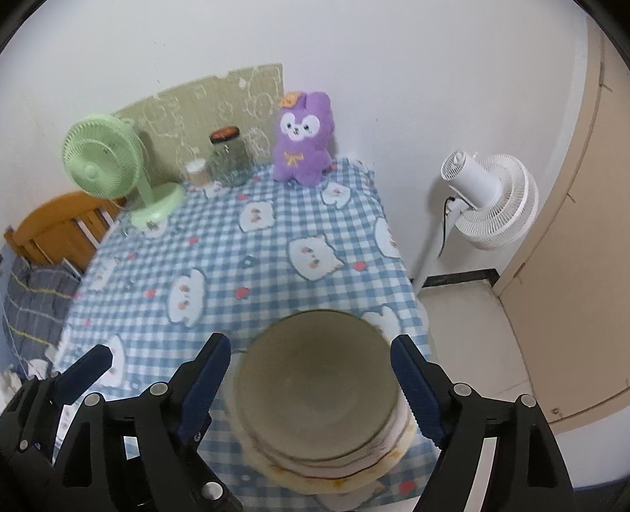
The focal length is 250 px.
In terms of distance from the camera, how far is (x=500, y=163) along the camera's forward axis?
20.88 inches

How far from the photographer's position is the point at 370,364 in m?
0.177

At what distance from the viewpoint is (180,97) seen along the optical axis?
0.468m

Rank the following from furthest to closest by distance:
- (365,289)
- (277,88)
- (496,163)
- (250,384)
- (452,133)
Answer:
1. (452,133)
2. (496,163)
3. (277,88)
4. (365,289)
5. (250,384)

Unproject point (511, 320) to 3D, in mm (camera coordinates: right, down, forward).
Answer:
(1054, 321, 1015)

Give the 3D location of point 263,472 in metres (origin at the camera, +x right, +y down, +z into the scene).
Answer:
(-0.053, 0.222, 0.185)

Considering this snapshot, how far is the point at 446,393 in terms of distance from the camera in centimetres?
7.1

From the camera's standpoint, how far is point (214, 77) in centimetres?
45.2

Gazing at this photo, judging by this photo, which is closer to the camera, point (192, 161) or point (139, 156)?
point (139, 156)

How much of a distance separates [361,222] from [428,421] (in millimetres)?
426

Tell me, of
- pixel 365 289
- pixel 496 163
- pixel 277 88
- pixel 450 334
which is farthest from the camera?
pixel 450 334

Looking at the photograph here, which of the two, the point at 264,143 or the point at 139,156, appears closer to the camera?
the point at 139,156

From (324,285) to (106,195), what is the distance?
1.689ft

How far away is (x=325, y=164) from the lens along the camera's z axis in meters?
0.548

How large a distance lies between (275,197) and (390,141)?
36.1cm

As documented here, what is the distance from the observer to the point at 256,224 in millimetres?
494

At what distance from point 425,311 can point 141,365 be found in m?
1.154

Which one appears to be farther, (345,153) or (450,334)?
(450,334)

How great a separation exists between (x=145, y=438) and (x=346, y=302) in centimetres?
33.2

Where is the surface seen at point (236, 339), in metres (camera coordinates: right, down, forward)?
(-0.111, 0.117, 0.333)

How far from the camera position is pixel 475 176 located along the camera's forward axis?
0.502 meters

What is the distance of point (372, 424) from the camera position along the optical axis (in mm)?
143

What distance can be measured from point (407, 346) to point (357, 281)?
289 millimetres
